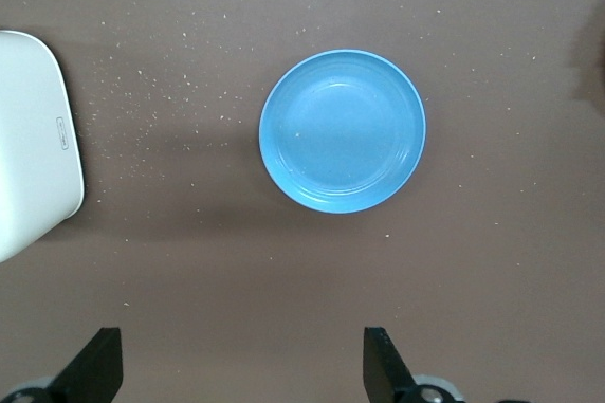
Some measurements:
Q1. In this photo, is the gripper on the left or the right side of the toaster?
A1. right

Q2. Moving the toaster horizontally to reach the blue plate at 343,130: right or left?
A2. right

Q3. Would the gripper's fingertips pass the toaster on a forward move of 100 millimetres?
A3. no

